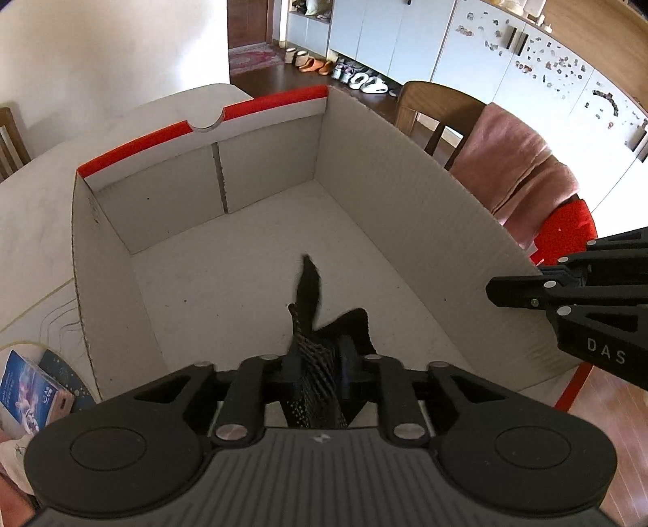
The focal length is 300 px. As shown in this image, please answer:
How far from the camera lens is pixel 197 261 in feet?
0.800

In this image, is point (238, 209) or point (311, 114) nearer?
point (311, 114)

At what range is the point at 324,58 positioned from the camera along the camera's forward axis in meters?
2.120

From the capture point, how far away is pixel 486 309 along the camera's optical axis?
0.179 m

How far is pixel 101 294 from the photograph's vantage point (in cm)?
13.7

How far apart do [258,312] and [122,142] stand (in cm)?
32.5

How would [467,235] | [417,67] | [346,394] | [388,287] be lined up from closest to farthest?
1. [346,394]
2. [467,235]
3. [388,287]
4. [417,67]

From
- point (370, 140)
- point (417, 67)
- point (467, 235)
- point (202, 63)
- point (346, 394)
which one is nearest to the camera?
point (346, 394)

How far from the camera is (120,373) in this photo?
0.117 metres

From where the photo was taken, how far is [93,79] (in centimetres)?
68.0

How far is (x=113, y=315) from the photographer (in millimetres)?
144

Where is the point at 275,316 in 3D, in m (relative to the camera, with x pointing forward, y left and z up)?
(0.229, 0.035, -0.035)

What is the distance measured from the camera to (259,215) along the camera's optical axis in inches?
10.87

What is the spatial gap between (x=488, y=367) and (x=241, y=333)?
187 mm

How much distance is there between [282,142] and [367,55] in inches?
86.30

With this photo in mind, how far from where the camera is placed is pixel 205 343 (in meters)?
0.211

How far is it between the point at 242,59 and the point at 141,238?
271.2cm

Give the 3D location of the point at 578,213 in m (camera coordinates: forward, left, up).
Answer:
(0.340, -0.405, 0.089)

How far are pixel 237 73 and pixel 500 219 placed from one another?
92.95 inches

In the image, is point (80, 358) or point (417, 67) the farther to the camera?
point (417, 67)

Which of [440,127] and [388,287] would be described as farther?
[440,127]

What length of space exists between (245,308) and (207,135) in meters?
0.134

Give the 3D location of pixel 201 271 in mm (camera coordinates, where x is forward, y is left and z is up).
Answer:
(240, 99, -1)
